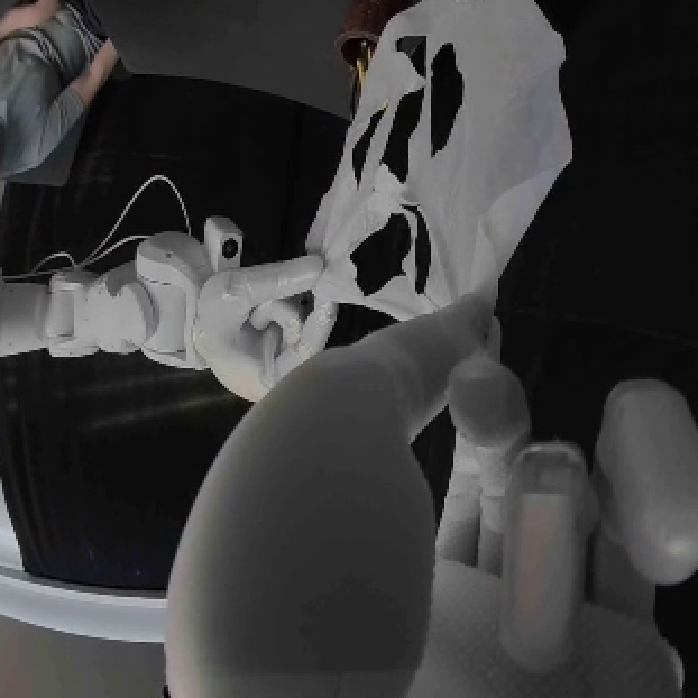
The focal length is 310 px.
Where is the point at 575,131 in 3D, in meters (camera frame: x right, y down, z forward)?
(0.354, -0.320, 0.382)

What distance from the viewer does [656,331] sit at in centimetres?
24.3

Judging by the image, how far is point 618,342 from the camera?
29.5 centimetres

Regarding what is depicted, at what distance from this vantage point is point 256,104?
3.499ft

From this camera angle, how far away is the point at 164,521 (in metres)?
1.138

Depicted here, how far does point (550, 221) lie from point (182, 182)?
3.815ft

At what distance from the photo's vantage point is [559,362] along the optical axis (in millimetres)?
380

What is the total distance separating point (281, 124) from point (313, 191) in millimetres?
261

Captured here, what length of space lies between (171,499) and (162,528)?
0.129 m

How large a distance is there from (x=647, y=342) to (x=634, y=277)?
0.076 m

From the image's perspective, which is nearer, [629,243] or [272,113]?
[629,243]

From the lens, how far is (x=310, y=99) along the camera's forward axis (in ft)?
1.907

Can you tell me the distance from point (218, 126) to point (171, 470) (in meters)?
1.072

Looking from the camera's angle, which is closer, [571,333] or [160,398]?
[571,333]

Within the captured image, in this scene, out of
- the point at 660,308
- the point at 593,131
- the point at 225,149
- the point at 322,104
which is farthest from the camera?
the point at 225,149

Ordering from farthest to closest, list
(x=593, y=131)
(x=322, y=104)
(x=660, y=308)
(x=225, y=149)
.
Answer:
1. (x=225, y=149)
2. (x=322, y=104)
3. (x=593, y=131)
4. (x=660, y=308)

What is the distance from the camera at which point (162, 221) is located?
3.397 ft

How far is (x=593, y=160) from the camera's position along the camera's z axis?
350 mm

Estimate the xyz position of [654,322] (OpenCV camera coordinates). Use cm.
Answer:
(36.2, -4.7, 24.8)

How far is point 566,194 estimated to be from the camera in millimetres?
397

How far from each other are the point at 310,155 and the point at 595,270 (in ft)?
3.654

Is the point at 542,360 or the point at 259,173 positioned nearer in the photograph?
the point at 542,360

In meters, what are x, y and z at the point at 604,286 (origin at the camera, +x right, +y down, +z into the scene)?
(0.344, -0.088, 0.323)
